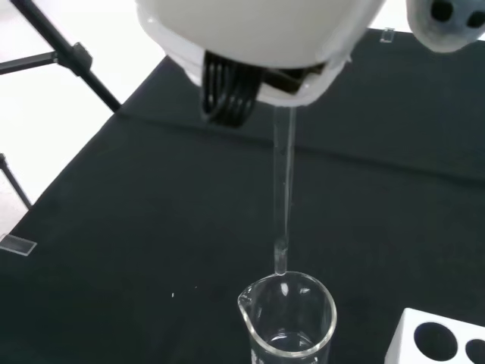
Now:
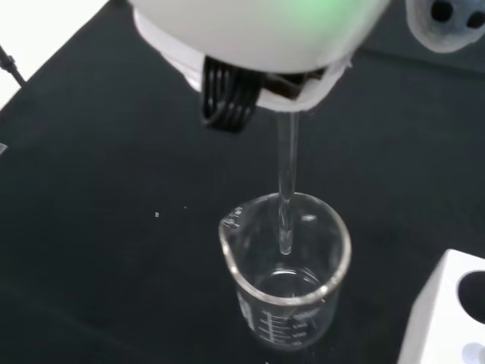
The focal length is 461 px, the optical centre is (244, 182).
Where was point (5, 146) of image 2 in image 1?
[35, 244]
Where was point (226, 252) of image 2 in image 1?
[246, 319]
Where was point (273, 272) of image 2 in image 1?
[276, 337]
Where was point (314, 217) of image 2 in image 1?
[308, 290]
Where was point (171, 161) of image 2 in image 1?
[181, 250]
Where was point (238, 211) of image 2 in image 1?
[249, 289]
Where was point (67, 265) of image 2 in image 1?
[100, 343]
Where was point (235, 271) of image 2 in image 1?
[253, 332]
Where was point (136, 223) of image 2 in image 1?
[156, 303]
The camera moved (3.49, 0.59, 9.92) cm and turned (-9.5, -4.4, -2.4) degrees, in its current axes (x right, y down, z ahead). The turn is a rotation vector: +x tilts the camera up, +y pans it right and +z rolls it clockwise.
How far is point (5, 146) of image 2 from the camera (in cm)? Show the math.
Match in image 1: (35, 244)
Lens distortion: small
With the camera's turn undone = (35, 244) rotated by (9.5, 4.4, 2.4) degrees = (77, 159)
Parallax in x = 77 - 5 = 72 px
Pixels from centre = 77 - 244 = -167 px
Depth = (focal length * move right - pixels from centre * move ahead) / parallax = (461 * 3.49 - (-167) * 9.92) / 72 = (1608.89 - (-1656.64)) / 72 = 3265.53 / 72 = 45.4 cm
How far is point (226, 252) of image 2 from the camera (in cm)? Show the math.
Match in image 1: (246, 319)
Lens distortion: small
With the camera's turn undone = (246, 319) rotated by (9.5, 4.4, 2.4) degrees = (277, 240)
Parallax in x = 277 - 226 = 51 px
Pixels from centre = 277 - 244 = 33 px
Depth = (focal length * move right - pixels from centre * move ahead) / parallax = (461 * 3.49 - 33 * 9.92) / 51 = (1608.89 - 327.36) / 51 = 1281.53 / 51 = 25.1 cm
